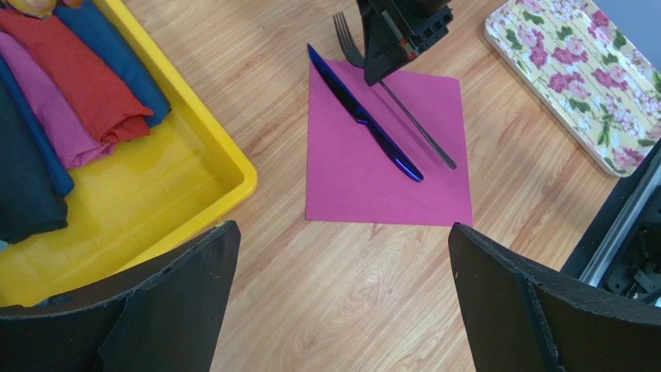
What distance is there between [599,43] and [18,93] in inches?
29.76

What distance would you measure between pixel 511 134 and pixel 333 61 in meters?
0.255

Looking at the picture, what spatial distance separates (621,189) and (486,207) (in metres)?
0.227

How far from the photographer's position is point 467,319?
12.6 cm

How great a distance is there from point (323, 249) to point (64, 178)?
9.90 inches

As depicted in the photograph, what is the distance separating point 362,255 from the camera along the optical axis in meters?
0.406

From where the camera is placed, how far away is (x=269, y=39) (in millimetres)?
453

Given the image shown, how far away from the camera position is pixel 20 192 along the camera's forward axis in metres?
0.322

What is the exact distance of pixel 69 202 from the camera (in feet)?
1.195

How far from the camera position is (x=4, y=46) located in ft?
1.173

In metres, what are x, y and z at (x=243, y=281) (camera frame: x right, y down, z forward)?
(-0.086, 0.095, 0.376)

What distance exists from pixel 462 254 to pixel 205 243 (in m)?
0.088

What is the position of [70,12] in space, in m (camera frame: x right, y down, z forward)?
(-0.267, -0.178, 0.392)

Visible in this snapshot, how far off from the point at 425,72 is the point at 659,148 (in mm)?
392

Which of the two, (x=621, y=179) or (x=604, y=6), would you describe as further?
(x=604, y=6)

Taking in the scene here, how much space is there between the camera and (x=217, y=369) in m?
0.352

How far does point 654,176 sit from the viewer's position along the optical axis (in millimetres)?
520

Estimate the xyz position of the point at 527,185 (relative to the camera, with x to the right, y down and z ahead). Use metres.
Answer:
(0.255, 0.000, 0.473)

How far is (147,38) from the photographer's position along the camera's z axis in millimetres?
359

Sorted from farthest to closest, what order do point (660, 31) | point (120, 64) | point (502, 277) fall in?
point (660, 31)
point (120, 64)
point (502, 277)

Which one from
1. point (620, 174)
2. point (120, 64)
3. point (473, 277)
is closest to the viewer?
point (473, 277)

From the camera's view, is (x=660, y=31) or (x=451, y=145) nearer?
(x=451, y=145)
